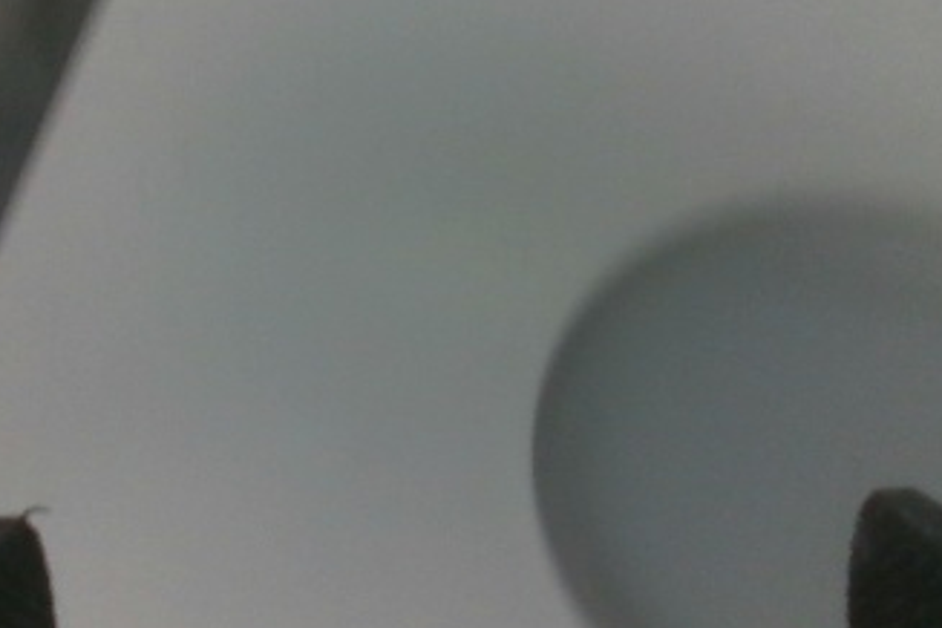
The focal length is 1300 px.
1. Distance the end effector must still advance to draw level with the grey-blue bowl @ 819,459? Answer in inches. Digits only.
9.0
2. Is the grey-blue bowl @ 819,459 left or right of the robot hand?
right
